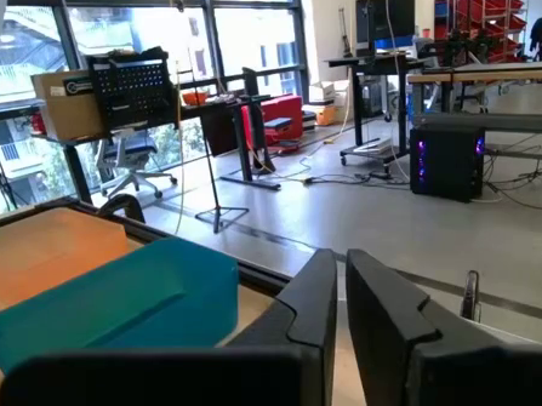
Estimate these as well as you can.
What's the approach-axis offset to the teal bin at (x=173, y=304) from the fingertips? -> about 6.9 inches
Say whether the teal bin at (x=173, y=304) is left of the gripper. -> yes
